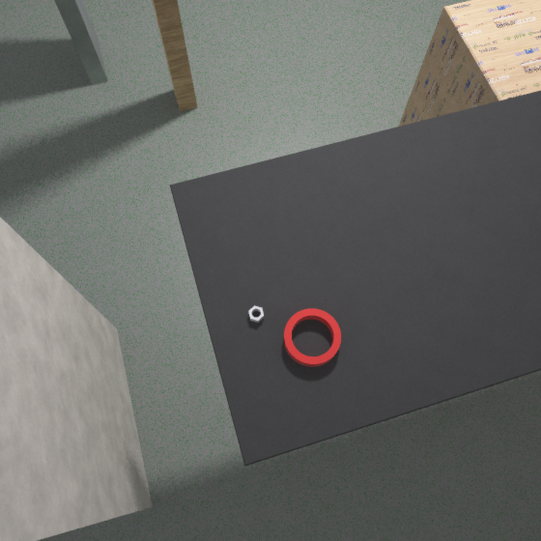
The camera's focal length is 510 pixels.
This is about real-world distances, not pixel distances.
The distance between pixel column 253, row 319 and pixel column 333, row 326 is 14.6 cm.
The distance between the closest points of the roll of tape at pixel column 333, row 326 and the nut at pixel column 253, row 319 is 4.5 cm.
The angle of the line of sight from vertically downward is 22 deg.
